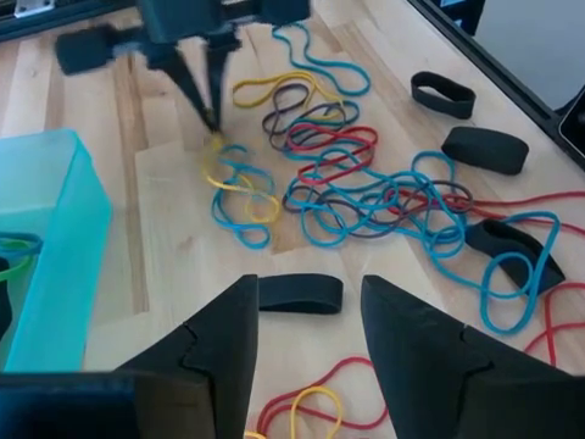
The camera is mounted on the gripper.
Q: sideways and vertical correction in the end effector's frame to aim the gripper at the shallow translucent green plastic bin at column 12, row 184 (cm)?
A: 21.4 left; 2.0 down
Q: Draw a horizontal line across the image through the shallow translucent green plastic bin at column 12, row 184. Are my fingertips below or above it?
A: below
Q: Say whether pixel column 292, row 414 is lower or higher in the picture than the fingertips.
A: lower
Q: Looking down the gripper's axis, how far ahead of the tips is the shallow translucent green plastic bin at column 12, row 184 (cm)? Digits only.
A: 19.8
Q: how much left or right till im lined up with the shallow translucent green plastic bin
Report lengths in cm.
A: 21.4 left
